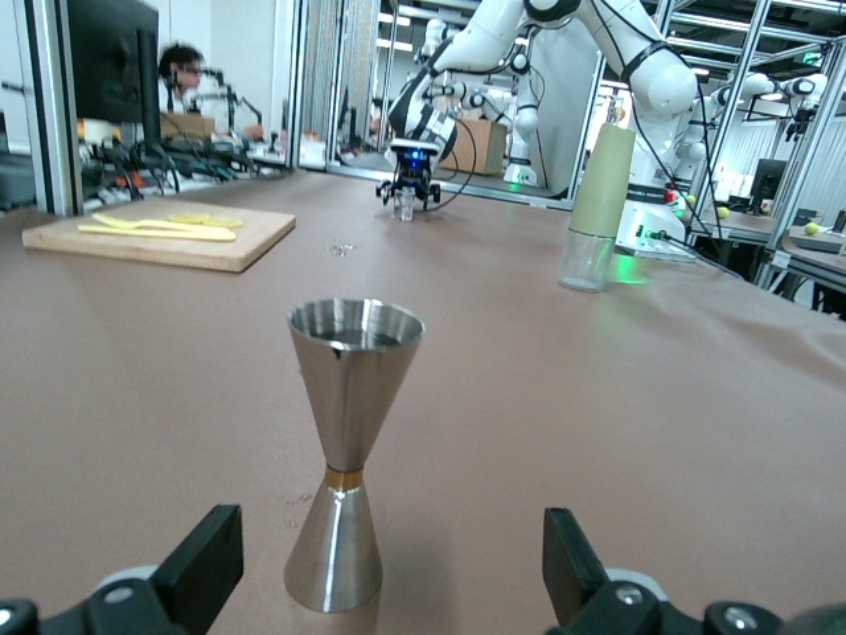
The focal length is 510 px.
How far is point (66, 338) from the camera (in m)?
0.38
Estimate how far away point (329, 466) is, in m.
0.19
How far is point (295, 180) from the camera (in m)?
1.60
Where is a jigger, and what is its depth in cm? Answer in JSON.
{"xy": [350, 451], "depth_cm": 18.2}
